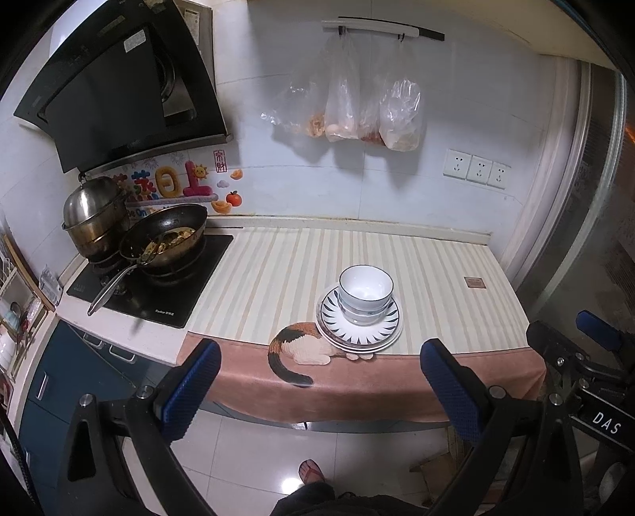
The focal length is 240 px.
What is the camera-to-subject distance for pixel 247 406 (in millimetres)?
552

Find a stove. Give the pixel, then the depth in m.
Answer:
(151, 286), 0.679 m

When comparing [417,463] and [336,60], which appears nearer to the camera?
[336,60]

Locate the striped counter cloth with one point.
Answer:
(286, 270)

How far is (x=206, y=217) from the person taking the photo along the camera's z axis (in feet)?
2.279

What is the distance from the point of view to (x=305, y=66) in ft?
1.593

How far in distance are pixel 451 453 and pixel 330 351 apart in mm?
1068

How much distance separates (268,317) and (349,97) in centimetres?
60.7

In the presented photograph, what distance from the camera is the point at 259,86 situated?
568 mm

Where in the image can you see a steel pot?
[95,214]

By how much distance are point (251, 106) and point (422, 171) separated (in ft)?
1.946

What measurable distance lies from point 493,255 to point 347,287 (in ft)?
2.489

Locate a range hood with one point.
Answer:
(119, 87)

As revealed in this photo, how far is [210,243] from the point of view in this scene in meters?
0.846

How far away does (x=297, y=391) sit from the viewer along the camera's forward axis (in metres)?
0.479

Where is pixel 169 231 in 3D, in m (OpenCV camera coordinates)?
(-0.541, -0.135, 0.759)

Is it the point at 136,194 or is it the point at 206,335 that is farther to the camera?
the point at 136,194

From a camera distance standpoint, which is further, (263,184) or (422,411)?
(263,184)

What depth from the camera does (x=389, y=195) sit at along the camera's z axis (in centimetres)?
79.3

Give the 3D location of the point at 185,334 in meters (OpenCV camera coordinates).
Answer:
(-0.354, 0.175, 0.566)

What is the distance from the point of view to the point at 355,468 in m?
0.882
